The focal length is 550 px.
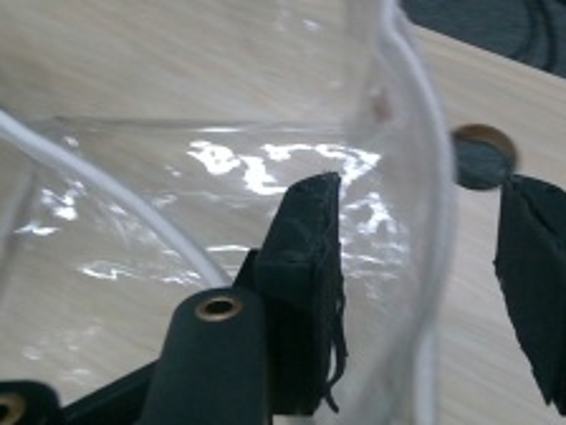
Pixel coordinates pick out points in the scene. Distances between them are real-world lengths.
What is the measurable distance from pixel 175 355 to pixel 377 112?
1.021ft

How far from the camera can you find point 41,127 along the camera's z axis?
1.286 feet

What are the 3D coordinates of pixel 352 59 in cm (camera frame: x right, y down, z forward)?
(5.0, -10.8, 38.0)

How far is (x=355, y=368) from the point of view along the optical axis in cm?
28.3

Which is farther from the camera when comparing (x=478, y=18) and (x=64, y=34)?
(x=478, y=18)

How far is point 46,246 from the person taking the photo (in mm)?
347

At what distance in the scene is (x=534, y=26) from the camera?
1.172 metres

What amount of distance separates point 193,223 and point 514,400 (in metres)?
0.202

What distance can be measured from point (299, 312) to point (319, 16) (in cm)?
36.6

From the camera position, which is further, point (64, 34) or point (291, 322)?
point (64, 34)

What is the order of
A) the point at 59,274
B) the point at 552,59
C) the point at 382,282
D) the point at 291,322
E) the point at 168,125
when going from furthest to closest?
1. the point at 552,59
2. the point at 168,125
3. the point at 59,274
4. the point at 382,282
5. the point at 291,322

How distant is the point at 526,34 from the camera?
1165 millimetres

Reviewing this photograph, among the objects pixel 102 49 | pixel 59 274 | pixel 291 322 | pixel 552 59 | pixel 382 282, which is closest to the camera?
pixel 291 322

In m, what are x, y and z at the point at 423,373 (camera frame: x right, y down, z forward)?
(0.072, 0.082, 0.276)

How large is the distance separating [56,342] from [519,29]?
1.189m

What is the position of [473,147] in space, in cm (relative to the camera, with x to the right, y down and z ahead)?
(12.1, -4.1, 33.3)

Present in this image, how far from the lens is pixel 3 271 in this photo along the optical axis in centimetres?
34.4

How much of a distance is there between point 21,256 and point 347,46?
24.5 cm

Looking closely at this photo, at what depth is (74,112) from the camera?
39.5 centimetres

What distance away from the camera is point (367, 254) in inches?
12.27

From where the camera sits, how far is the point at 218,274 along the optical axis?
12.49 inches

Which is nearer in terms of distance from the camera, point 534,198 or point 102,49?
point 534,198
